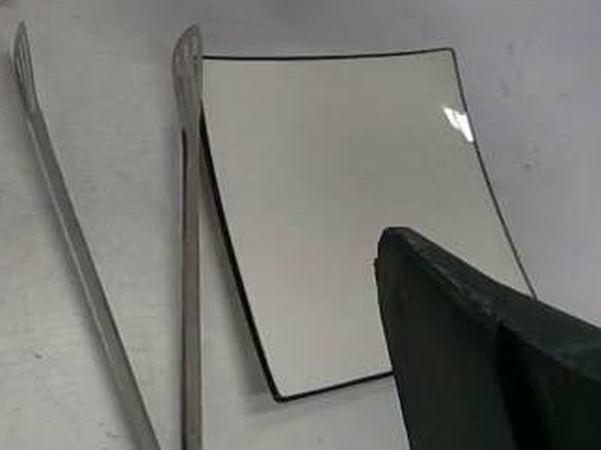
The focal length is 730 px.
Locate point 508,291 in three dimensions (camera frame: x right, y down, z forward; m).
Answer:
(0.030, 0.009, 0.112)

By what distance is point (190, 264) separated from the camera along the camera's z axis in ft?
1.394

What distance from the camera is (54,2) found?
17.22 inches

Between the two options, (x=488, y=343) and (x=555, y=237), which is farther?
(x=555, y=237)

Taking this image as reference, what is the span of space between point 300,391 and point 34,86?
0.224 m

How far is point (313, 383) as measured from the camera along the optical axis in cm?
42.8

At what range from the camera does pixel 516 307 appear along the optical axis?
0.104m

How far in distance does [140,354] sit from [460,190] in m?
0.256

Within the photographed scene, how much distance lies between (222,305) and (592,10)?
48.2cm

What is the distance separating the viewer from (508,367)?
0.299ft

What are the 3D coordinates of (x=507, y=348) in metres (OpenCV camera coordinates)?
(0.024, 0.014, 0.092)

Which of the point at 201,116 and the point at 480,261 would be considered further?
the point at 480,261

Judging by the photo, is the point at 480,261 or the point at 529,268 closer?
the point at 480,261

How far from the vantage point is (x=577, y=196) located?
2.005 ft

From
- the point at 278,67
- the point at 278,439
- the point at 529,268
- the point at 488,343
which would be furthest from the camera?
the point at 529,268

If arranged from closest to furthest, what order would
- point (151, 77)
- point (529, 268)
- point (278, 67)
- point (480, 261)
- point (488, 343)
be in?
point (488, 343) → point (151, 77) → point (278, 67) → point (480, 261) → point (529, 268)

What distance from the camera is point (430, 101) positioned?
1.775 feet

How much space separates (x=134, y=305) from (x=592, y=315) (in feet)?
1.148

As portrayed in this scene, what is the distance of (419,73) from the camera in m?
0.541

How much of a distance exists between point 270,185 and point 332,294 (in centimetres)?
7.7

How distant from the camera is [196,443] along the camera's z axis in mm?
398

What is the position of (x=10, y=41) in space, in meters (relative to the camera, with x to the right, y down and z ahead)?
(-0.175, -0.110, 0.416)

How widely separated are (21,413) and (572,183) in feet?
1.489
